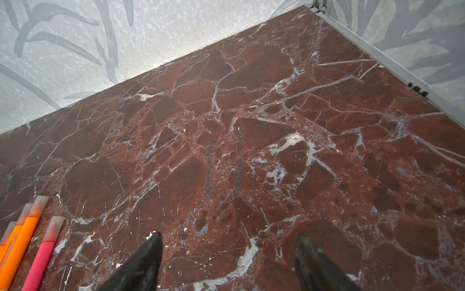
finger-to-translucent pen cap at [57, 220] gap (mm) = 325
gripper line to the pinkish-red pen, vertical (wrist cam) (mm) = down 153
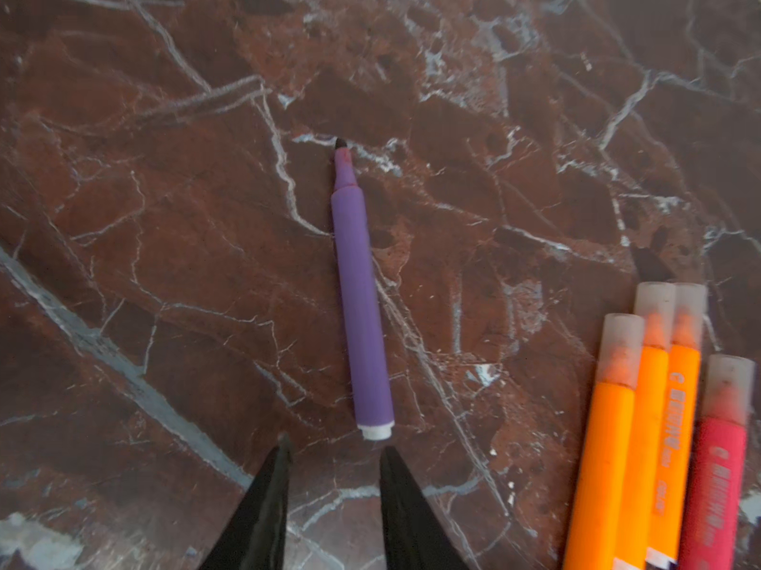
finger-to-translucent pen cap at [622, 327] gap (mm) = 163
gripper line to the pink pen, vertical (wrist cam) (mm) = down 66
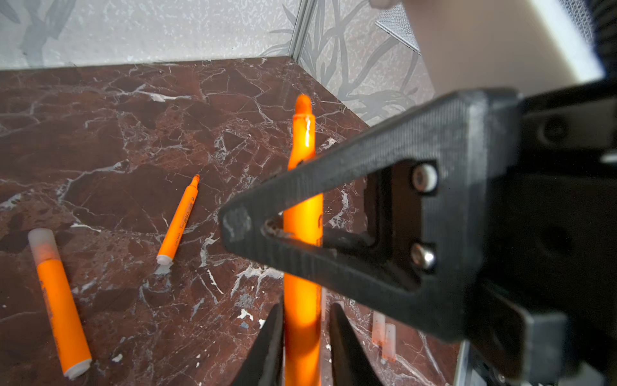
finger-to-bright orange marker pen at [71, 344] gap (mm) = 215
